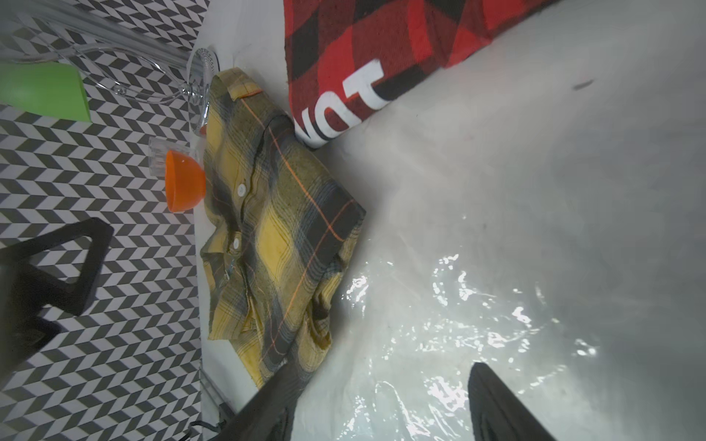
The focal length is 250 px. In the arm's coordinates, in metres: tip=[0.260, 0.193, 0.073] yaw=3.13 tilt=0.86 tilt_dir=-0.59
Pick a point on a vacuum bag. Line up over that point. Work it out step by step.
Vacuum bag: at (458, 305)
Spot straight below the gripper: (439, 317)
Offset right in the image ≈ 0.010 m
Offset up in the image ≈ 0.009 m
Image right, in the arm's axes = (cos(yaw), sin(yaw)) = (cos(3.13), sin(3.13)) = (-1.000, 0.012)
Image up, in the arm's axes = (-sin(yaw), cos(yaw)) = (-0.012, -1.000)
Move = offset right × image right + offset up × image up = 0.010 × (-1.000, 0.012) + 0.009 × (-0.012, -1.000) = (-0.010, -0.009) m
New position = tip + move = (0.260, 0.193) + (-0.010, -0.009) = (0.250, 0.184) m
Length of the move = √((-0.010)² + (-0.009)²) = 0.013 m
Lined up before moving (within 0.02 m)? 0.013 < 0.02, so yes
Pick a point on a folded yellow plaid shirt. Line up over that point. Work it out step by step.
Folded yellow plaid shirt: at (282, 236)
Spot straight below the gripper: (439, 317)
Offset right in the image ≈ -0.123 m
Offset up in the image ≈ 0.036 m
Image right, in the arm's axes = (cos(yaw), sin(yaw)) = (cos(3.13), sin(3.13)) = (-1.000, 0.012)
Image up, in the arm's axes = (-sin(yaw), cos(yaw)) = (-0.012, -1.000)
Move = offset right × image right + offset up × image up = -0.123 × (-1.000, 0.012) + 0.036 × (-0.012, -1.000) = (0.123, -0.037) m
New position = tip + move = (0.260, 0.193) + (0.123, -0.037) = (0.383, 0.156) m
Length of the move = √(0.123² + (-0.037)²) = 0.128 m
Lined up before moving (within 0.02 m)? 0.128 ≥ 0.02, so no
